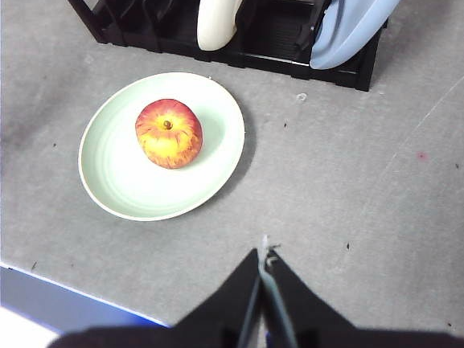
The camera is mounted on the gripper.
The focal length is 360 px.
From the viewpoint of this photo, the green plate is 43.2cm away.
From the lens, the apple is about 38.4cm away.
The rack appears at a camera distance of 49.5cm.
